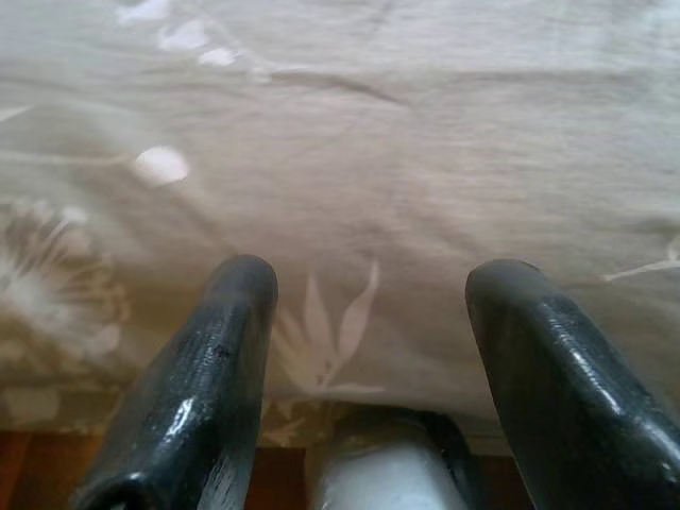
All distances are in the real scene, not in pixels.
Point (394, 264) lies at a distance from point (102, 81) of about 15cm.
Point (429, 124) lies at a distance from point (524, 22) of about 9cm.
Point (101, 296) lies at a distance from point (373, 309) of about 11cm.
